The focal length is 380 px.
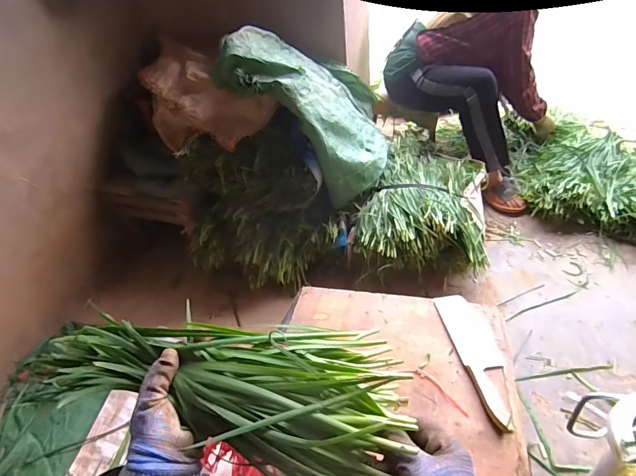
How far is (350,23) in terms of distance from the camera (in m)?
1.427

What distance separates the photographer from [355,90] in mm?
1425

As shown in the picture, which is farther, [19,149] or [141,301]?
[141,301]

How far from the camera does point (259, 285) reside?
124.2 cm

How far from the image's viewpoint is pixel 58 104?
44.27 inches

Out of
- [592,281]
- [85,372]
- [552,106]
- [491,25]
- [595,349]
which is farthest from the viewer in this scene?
[552,106]

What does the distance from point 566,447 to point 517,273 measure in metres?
0.535

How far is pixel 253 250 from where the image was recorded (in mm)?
1204

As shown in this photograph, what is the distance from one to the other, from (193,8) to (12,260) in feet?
3.296

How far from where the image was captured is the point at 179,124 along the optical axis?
121.4cm

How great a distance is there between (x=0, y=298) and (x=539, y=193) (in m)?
1.738

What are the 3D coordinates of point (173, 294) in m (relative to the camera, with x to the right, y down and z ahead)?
(-0.486, 0.189, 1.277)

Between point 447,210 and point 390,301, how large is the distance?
0.419m

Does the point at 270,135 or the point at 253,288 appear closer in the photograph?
the point at 270,135

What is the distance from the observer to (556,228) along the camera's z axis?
1.339 metres

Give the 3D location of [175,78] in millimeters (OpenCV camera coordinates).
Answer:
(-471, -529, 1259)

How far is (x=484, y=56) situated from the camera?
1.515 m

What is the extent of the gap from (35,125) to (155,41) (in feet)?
1.735

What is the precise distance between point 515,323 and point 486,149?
26.93 inches

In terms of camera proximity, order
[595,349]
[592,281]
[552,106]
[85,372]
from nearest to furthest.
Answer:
[85,372]
[595,349]
[592,281]
[552,106]

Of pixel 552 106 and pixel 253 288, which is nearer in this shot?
pixel 253 288

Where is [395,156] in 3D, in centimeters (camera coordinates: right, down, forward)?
(28.5, -30.4, 141.2)

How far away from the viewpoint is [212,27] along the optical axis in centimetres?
138.7
